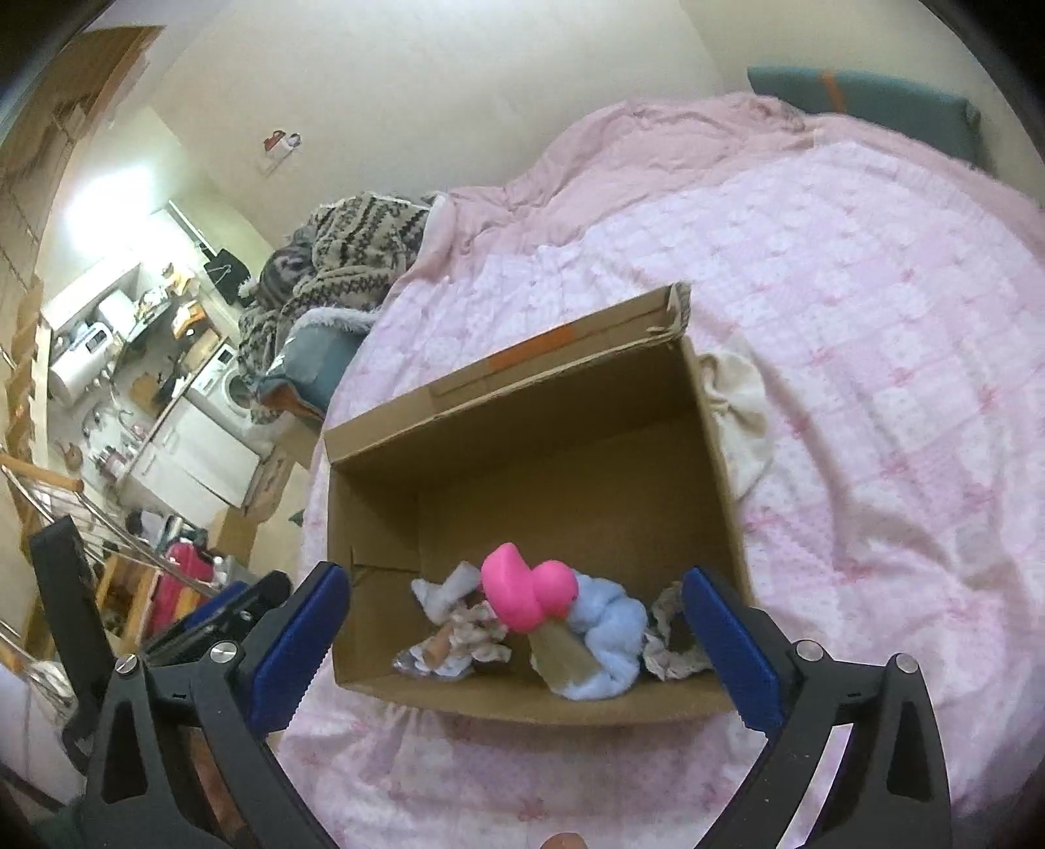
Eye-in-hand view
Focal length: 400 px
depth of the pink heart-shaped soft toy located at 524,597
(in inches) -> Approximately 7.5 inches
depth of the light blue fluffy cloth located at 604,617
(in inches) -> Approximately 8.0 inches
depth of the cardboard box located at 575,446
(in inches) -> Approximately 12.4 inches
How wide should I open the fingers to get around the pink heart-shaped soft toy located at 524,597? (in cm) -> Approximately 4.8 centimetres
